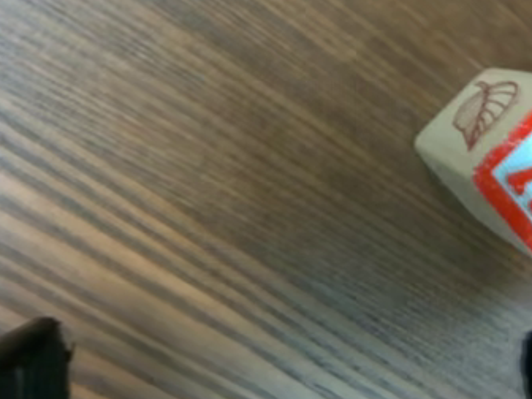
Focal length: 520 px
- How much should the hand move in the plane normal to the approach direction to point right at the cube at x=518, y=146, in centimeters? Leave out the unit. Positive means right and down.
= [4.3, -3.1]
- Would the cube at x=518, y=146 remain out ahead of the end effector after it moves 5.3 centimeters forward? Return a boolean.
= false
